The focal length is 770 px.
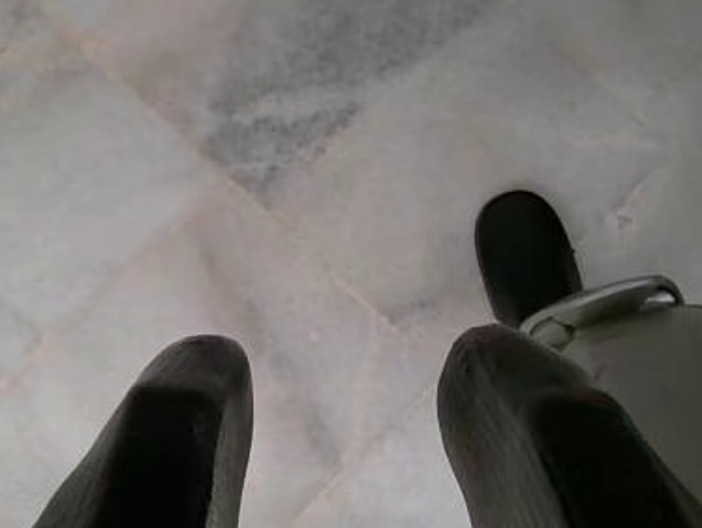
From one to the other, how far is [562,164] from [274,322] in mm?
275

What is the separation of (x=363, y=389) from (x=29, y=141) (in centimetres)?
37.9

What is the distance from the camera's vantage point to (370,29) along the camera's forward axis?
2.119 ft

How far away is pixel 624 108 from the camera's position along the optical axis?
24.91 inches

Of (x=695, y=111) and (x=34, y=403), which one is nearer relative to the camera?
(x=695, y=111)

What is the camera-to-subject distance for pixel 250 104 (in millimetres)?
662

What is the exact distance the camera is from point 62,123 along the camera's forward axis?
26.82 inches

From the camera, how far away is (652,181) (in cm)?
63.6

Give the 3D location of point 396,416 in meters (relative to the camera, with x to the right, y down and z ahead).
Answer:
(0.039, 0.134, 0.671)

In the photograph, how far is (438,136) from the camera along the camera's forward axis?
64.8 cm

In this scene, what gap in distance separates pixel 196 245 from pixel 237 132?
0.346 feet

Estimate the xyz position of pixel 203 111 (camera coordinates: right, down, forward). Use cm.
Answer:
(-12.9, -13.2, 66.6)

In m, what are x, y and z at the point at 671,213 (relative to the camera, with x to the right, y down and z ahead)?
(0.256, -0.040, 0.637)

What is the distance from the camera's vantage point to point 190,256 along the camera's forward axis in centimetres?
67.8

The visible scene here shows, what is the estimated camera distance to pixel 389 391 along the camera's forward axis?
670 millimetres

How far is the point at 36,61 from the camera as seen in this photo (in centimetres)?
68.0

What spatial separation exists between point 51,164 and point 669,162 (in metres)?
0.529

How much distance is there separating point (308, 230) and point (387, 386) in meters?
0.153

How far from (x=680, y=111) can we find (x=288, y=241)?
33.2 cm

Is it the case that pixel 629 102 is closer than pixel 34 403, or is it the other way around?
pixel 629 102
